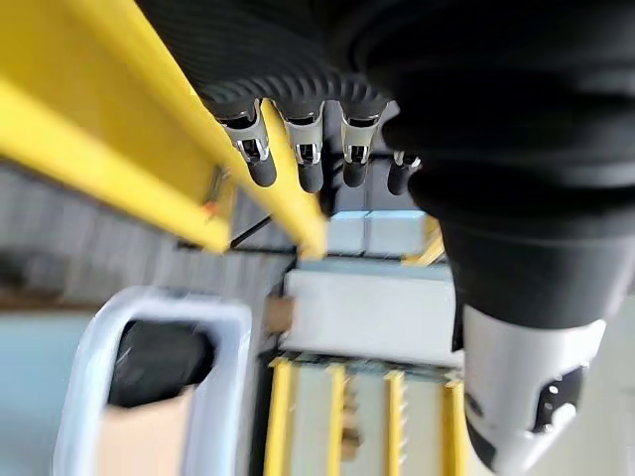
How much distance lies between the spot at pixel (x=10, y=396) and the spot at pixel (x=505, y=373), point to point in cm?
47.0
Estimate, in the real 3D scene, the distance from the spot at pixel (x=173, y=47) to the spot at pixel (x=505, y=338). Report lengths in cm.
9.8
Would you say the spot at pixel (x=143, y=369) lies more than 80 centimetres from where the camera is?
no
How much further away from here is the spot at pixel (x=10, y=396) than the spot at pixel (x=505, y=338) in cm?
26.3
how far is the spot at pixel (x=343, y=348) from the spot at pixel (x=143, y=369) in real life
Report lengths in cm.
156.5
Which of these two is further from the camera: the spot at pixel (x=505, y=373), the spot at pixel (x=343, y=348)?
spot at pixel (x=343, y=348)
